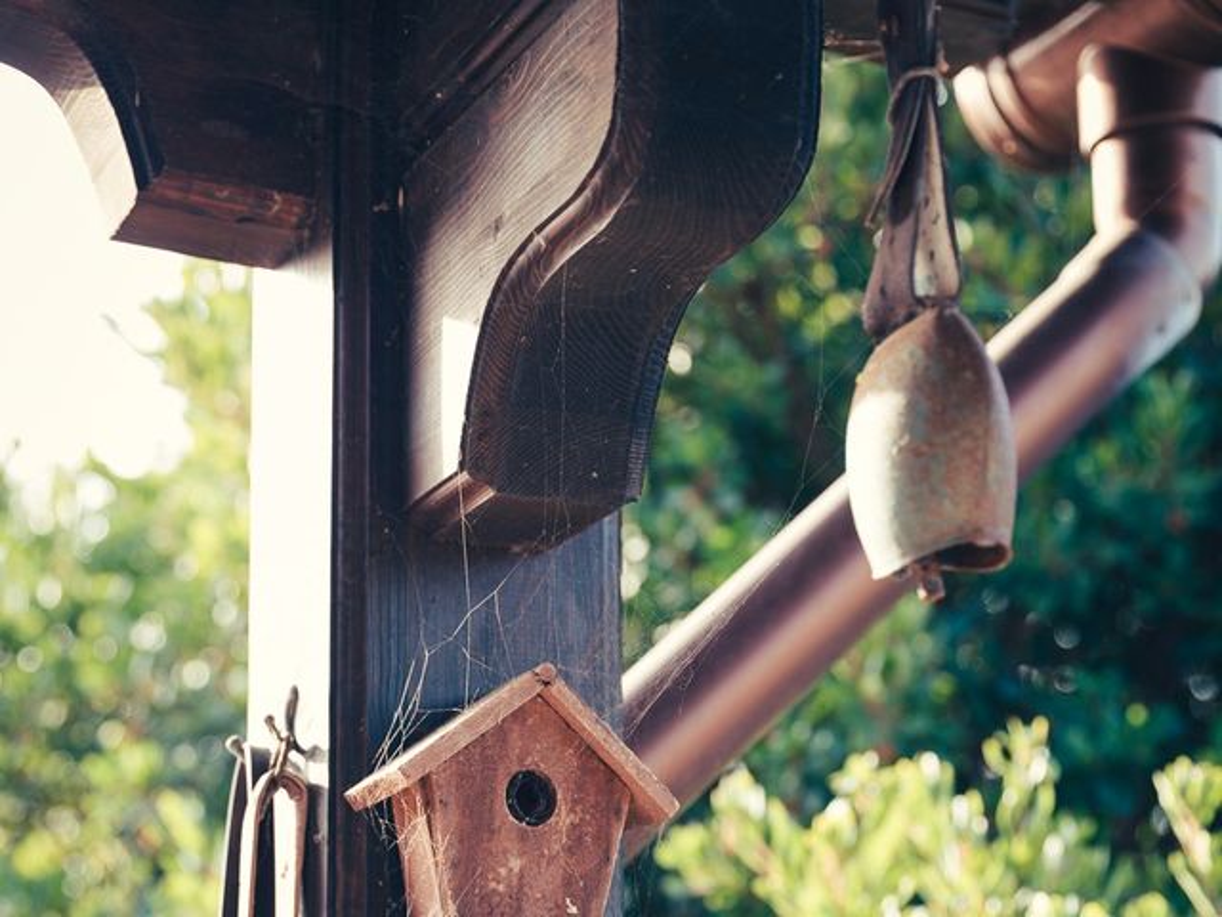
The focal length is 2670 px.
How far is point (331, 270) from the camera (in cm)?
146.7
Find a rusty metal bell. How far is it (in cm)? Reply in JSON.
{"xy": [930, 453], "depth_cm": 145.1}
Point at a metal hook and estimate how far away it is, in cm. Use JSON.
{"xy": [285, 734], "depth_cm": 143.3}
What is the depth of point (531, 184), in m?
1.37
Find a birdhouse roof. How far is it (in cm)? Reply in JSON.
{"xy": [493, 717], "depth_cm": 136.9}
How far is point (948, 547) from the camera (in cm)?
145.2
